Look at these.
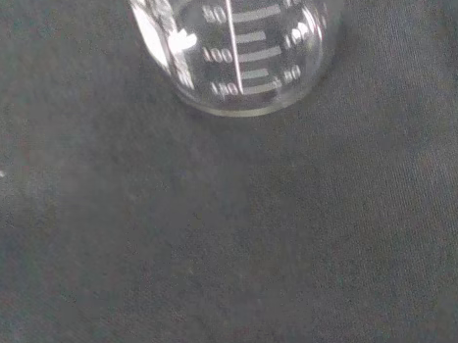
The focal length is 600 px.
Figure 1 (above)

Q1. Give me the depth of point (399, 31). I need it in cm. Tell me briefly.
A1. Looking through the camera, point (399, 31) is about 20.5 cm away.

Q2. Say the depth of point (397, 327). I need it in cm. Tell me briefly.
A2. In this image, the depth of point (397, 327) is roughly 16.5 cm.

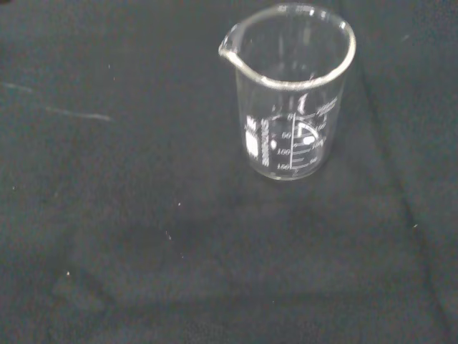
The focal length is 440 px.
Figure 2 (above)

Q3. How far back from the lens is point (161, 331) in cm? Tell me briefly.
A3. From the lens, point (161, 331) is about 26.1 cm away.

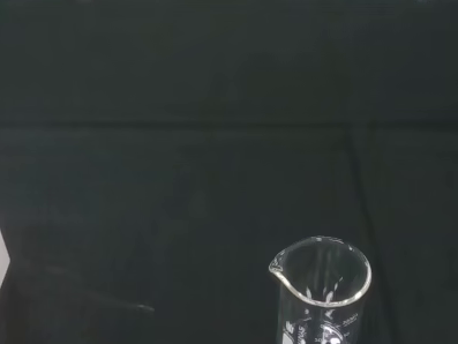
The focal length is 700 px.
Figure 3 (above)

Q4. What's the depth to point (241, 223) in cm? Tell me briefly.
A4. From where the picture was taken, point (241, 223) is about 69.1 cm away.

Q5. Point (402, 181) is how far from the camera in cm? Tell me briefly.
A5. The z-distance from the camera to point (402, 181) is 73.8 cm.

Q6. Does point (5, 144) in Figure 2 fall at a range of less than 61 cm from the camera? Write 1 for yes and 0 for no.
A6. 1

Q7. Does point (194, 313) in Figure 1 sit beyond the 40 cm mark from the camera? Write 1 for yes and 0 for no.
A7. 0

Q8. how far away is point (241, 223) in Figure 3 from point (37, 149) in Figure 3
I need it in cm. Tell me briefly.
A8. Measured in 3D, the distance from point (37, 149) in Figure 3 to point (241, 223) in Figure 3 is 24.8 cm.

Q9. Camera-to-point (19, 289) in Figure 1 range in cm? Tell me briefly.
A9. Point (19, 289) in Figure 1 is at a depth of 18.0 cm.

